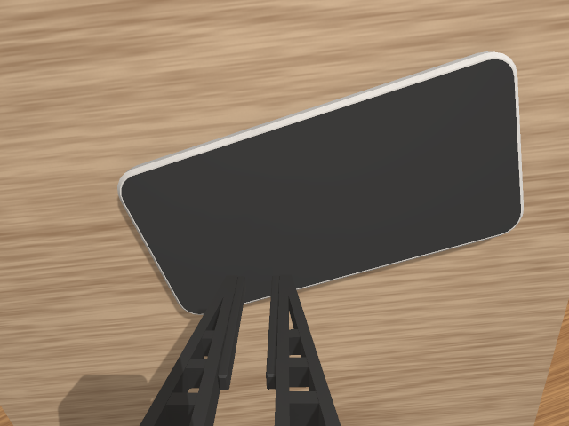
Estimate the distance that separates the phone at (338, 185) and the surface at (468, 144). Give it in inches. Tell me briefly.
Looks like 1.9 inches.
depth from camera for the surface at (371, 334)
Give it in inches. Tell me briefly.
The camera is 6.9 inches from the surface at (371, 334).
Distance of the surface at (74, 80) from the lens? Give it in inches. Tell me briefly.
Depth: 5.0 inches.
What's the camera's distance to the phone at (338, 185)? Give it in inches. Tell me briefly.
The phone at (338, 185) sits about 5.3 inches away.
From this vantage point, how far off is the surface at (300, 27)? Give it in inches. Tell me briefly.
About 4.7 inches from the camera.
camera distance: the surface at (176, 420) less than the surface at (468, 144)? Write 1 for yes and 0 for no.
1
